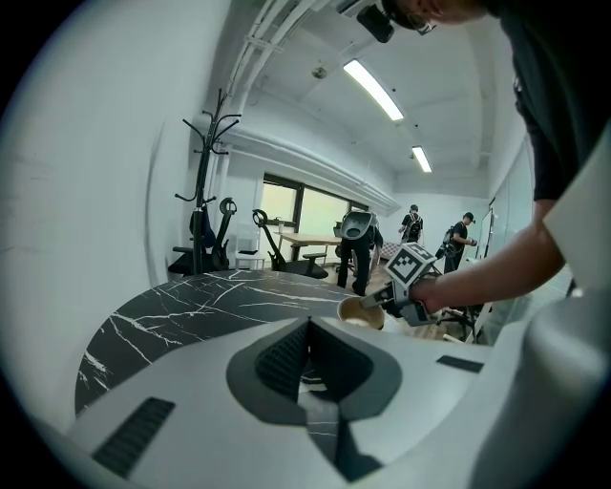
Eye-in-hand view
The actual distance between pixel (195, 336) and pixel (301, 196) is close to 3.0 meters.
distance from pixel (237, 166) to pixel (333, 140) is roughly 2.1 meters
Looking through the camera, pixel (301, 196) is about 3.0 meters away.
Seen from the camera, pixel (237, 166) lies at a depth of 2.0 meters.
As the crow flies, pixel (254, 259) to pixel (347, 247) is 1.3 meters.
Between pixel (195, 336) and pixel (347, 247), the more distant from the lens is pixel (347, 247).
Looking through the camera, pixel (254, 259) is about 1.9 meters away.
